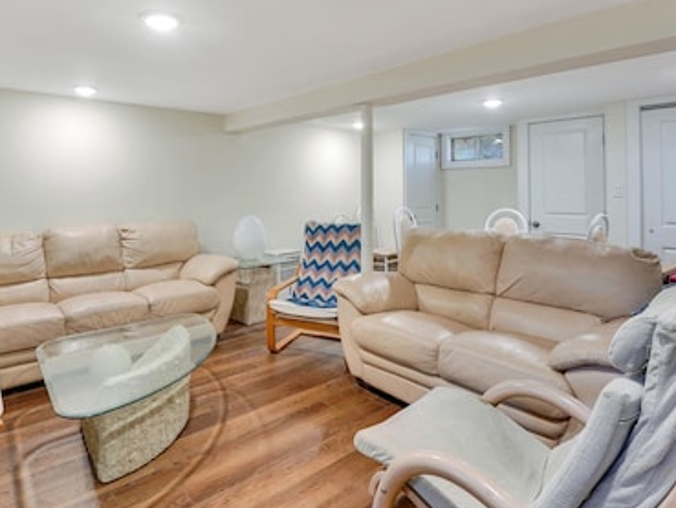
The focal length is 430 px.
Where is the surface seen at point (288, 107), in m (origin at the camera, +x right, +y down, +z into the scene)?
(-0.48, -1.37, 3.81)

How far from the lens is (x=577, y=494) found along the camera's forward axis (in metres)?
1.18

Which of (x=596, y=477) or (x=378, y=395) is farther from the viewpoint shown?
(x=378, y=395)

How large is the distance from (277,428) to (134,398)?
2.95 ft

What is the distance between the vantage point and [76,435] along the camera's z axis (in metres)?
2.27

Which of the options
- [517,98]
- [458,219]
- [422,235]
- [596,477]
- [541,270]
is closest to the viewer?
[596,477]

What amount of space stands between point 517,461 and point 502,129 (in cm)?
475

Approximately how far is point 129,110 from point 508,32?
10.9ft

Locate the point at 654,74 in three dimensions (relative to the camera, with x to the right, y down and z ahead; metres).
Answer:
(2.36, -1.40, 3.50)

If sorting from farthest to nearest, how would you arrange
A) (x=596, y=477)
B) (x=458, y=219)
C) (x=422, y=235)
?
(x=458, y=219), (x=422, y=235), (x=596, y=477)

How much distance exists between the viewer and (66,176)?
354cm

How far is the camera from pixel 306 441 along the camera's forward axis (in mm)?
2362

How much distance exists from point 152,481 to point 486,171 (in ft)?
17.2

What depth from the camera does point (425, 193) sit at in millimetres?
6141

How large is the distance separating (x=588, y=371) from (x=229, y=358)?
2361 mm

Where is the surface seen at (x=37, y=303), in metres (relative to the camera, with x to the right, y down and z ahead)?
(-2.28, 0.37, 2.99)

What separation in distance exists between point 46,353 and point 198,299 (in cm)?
134

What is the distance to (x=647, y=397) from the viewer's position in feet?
3.88

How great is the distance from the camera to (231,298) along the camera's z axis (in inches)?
154

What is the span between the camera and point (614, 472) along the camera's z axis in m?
1.22

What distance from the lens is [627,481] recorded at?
1.18 metres

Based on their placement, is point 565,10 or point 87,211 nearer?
point 565,10

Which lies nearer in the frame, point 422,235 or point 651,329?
point 651,329
